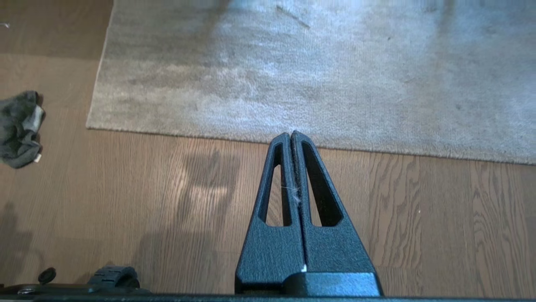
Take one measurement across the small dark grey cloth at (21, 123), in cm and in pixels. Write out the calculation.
True span ≈ 18.8 cm
Edge pixels: (21, 92), (21, 166)
Span in pixels = 166 - 92 = 74 px
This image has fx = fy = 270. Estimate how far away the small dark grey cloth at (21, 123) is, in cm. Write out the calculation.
Depth = focal length · true span / span in pixels = 270 · 18.8 / 74 = 68.6 cm
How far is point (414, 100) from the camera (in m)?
0.698
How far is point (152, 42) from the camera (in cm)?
73.0
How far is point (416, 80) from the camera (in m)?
0.709
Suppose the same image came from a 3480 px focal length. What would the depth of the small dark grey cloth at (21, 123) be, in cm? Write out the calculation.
Depth = focal length · true span / span in pixels = 3480 · 18.8 / 74 = 884.1 cm
